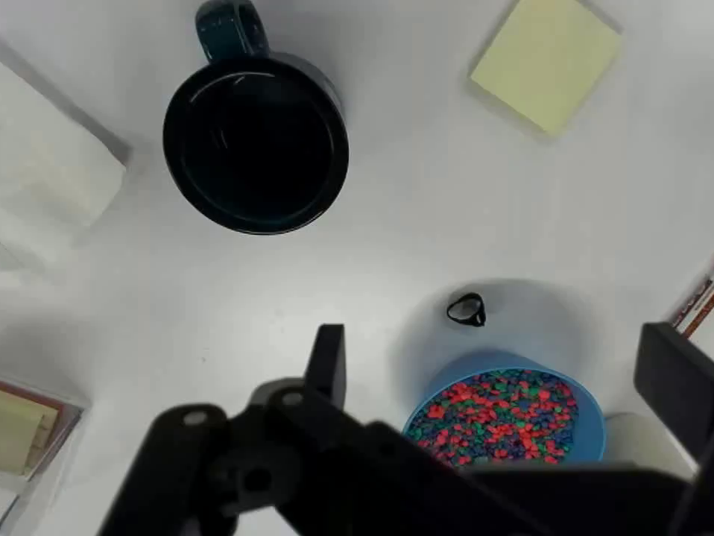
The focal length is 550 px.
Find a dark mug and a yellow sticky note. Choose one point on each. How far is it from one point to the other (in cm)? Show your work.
Dark mug: pixel (254, 124), depth ≈ 38.7 cm
Yellow sticky note: pixel (548, 56), depth ≈ 38.0 cm
Gap across the image ≈ 21.1 cm
Depth gap = 38.7 − 38.0 = 0.7 cm
Distance = √(gap across the image² + depth gap²) = √(21.1² + 0.7²) = 21.1 cm
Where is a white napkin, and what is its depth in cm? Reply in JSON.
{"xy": [16, 169], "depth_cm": 40.5}
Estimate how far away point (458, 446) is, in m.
0.508
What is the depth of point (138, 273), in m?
0.450
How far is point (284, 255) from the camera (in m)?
0.449
